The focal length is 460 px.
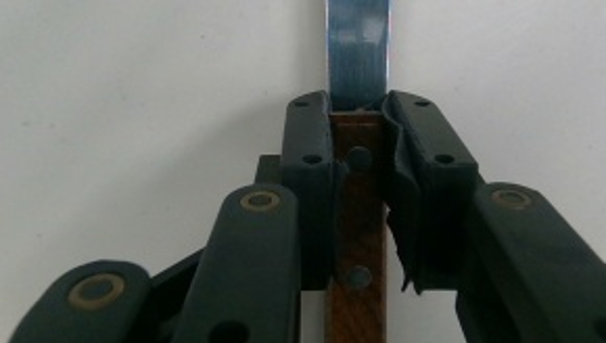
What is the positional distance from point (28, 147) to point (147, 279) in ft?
0.190

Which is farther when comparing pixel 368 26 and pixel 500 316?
pixel 368 26

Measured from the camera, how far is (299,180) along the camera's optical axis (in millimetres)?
76

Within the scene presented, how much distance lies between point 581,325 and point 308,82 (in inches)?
2.84

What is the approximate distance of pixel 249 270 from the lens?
6.0 cm

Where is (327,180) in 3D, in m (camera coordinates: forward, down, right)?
(0.076, 0.001, 0.004)

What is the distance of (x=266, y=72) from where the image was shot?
106 millimetres

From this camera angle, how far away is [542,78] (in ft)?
0.384

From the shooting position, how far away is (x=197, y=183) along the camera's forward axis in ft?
0.356

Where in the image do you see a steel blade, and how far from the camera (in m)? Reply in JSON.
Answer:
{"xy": [358, 3], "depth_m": 0.096}

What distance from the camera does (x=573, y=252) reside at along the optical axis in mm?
61

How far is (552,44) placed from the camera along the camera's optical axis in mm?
116

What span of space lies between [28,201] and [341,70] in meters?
0.075

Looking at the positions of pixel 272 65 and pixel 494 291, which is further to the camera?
pixel 272 65

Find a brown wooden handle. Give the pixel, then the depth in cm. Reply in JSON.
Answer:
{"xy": [358, 316], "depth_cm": 10.3}

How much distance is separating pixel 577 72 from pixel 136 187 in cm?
11.8

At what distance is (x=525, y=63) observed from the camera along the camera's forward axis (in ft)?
0.379

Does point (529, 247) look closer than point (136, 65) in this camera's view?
Yes

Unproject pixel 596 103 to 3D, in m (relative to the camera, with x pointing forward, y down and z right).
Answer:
(0.121, -0.019, 0.082)
